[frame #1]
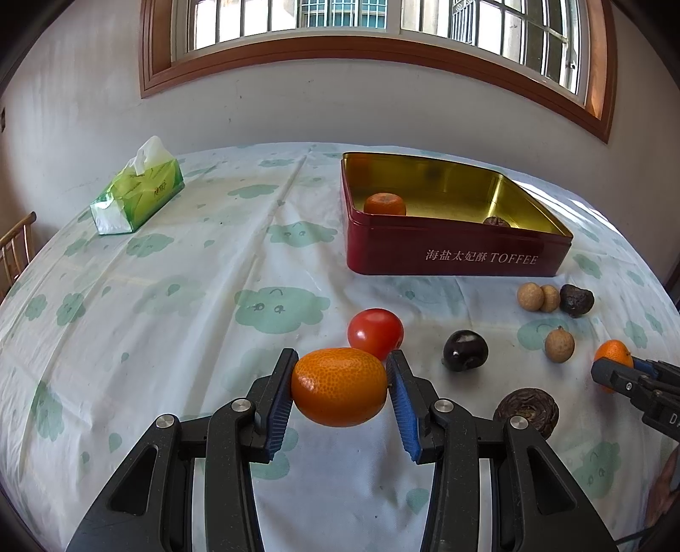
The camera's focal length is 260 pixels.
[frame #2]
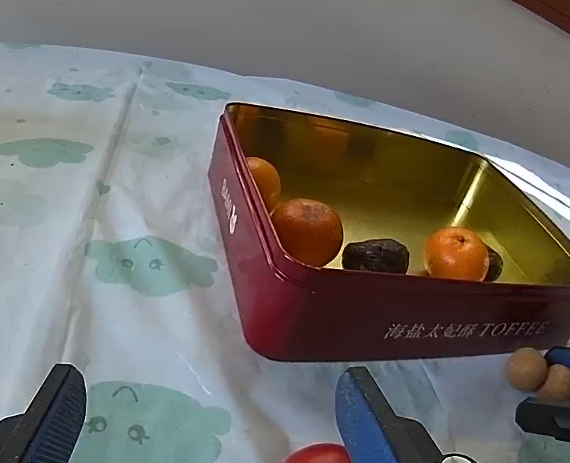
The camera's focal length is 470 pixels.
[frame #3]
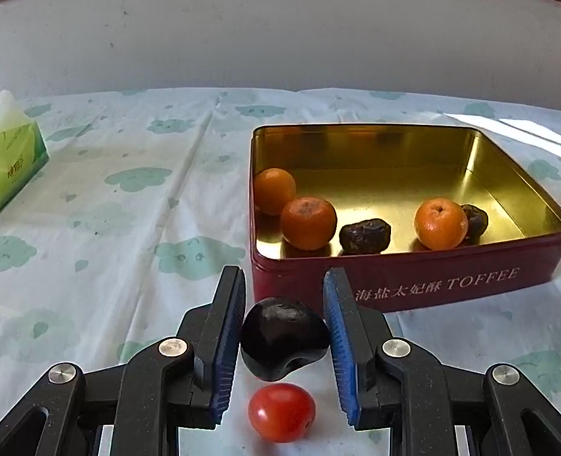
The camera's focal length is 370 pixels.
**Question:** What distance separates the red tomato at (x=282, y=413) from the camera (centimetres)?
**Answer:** 15.4 cm

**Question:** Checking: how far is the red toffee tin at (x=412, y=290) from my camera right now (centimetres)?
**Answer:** 21.6 cm

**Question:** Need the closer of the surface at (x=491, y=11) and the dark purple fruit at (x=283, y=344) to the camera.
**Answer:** the dark purple fruit at (x=283, y=344)

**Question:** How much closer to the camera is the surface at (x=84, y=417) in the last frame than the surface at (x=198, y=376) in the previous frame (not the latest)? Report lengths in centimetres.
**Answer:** 11.0 cm

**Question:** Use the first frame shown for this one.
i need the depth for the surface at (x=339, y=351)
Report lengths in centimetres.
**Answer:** 11.0 cm

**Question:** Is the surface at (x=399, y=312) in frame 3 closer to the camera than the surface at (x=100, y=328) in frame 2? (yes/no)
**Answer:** no

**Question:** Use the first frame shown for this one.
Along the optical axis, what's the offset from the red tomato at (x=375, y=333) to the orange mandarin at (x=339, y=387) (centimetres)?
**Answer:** -4.0 cm

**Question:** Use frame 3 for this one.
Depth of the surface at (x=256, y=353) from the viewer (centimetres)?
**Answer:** 10.7 cm

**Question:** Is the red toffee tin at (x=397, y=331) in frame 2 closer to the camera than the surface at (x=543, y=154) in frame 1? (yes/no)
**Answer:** yes

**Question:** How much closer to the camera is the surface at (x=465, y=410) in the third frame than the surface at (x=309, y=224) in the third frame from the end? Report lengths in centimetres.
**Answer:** 18.7 cm

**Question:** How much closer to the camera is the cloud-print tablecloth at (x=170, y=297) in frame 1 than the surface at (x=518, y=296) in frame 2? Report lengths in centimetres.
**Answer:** 4.2 cm

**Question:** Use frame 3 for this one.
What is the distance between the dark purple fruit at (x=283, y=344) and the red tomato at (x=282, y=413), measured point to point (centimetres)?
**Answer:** 7.0 cm

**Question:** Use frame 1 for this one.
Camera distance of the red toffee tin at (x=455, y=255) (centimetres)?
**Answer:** 19.3 cm

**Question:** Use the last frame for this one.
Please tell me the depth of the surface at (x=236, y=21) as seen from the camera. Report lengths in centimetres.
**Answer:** 59.7 cm

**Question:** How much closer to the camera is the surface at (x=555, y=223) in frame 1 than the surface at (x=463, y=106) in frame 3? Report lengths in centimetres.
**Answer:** 30.0 cm

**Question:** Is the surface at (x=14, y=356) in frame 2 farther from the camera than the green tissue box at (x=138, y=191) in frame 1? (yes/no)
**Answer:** no

